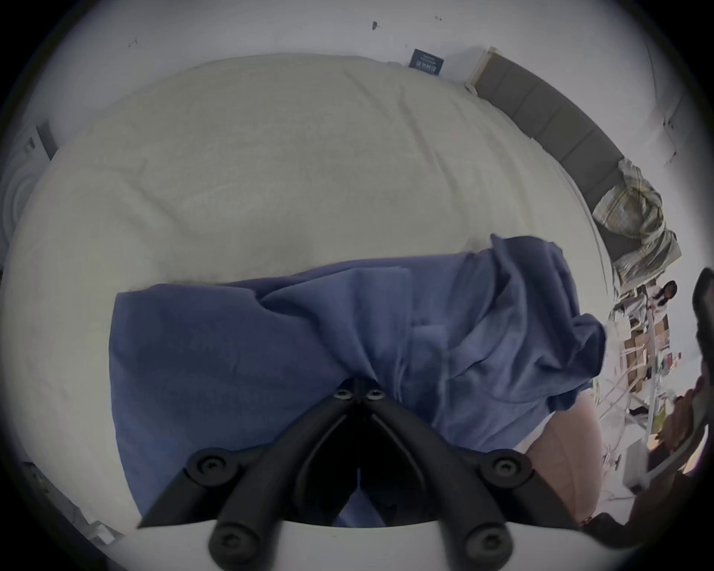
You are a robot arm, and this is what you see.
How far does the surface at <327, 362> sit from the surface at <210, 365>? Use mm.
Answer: 73
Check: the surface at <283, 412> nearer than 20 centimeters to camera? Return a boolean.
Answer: True
